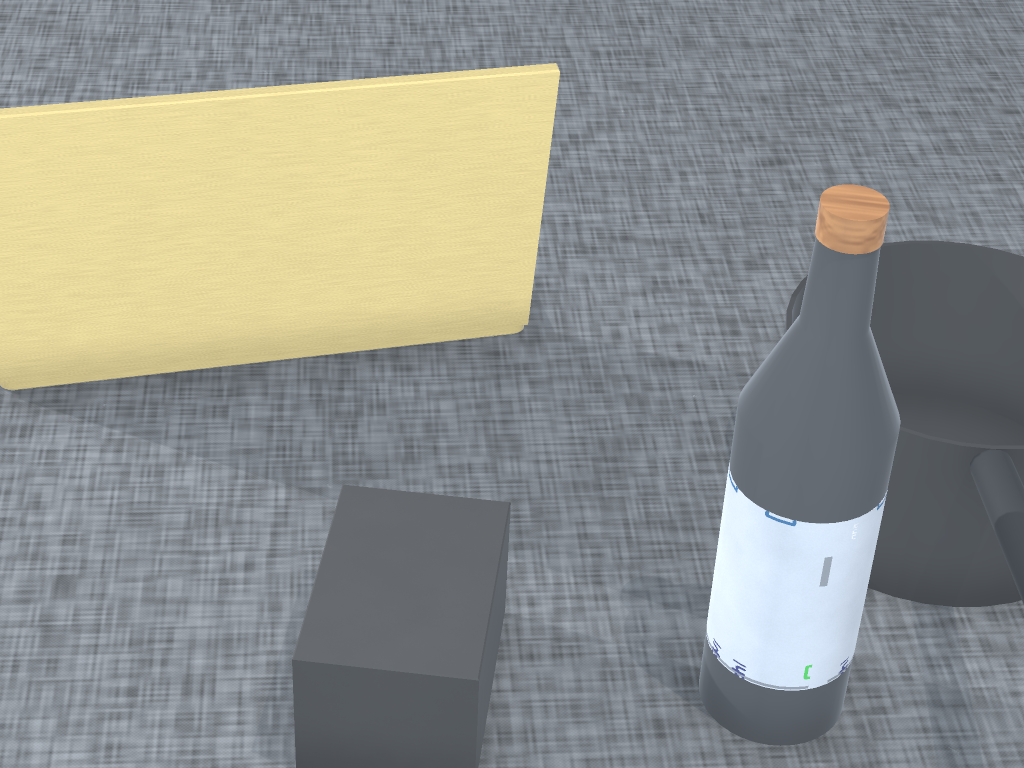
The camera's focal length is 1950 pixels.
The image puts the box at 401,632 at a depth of 0.938 m.
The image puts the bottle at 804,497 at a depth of 0.897 m.
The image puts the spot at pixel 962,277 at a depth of 1.181 m.
